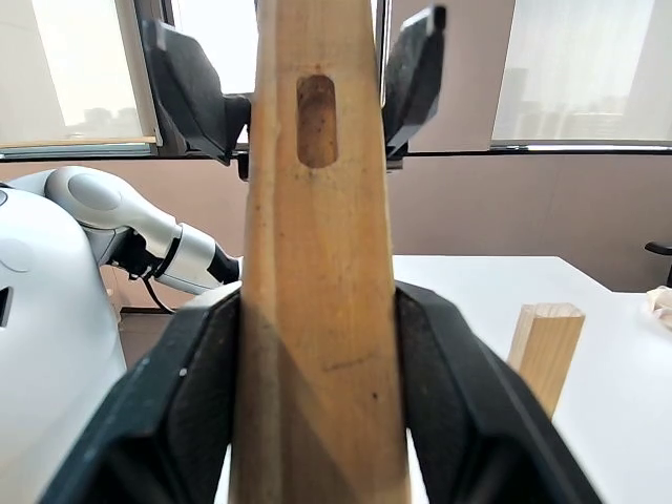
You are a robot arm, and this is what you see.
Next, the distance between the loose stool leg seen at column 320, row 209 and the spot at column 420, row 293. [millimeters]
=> 36mm
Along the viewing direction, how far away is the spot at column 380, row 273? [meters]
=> 0.086m
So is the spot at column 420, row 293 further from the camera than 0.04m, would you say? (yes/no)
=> Yes
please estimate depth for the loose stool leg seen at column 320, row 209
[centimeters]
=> 8.9cm
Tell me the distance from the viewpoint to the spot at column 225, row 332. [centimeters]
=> 7.7cm
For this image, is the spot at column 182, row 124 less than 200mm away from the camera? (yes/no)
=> Yes
